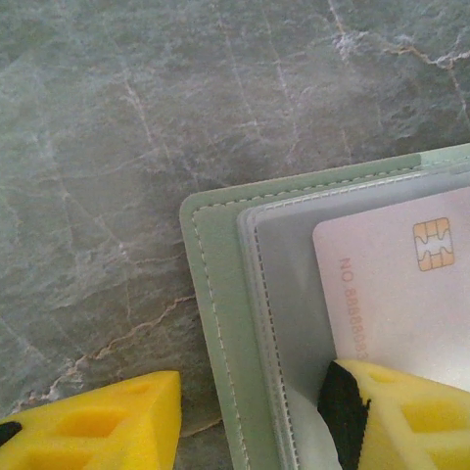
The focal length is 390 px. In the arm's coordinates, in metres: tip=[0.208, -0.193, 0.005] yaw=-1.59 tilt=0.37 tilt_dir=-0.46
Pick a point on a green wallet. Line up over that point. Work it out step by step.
Green wallet: at (211, 212)
Spot straight below the gripper: (257, 378)
Offset right in the picture ~ -0.010 m
Offset up in the picture ~ 0.040 m
Picture right, in the arm's axes = (cos(yaw), sin(yaw)) = (cos(-1.59), sin(-1.59)) = (-0.019, -1.000)
Picture up, in the arm's axes = (-sin(yaw), cos(yaw)) = (1.000, -0.019)
Move = offset right * picture right + offset up * picture up = -0.010 * (-0.019, -1.000) + 0.040 * (1.000, -0.019) = (0.040, 0.009) m
New position = tip + move = (0.208, -0.193) + (0.040, 0.009) = (0.248, -0.184) m
Length of the move = sqrt(0.040**2 + 0.009**2) = 0.041 m
Lined up before the move (within 0.02 m)? 0.041 >= 0.02, so no
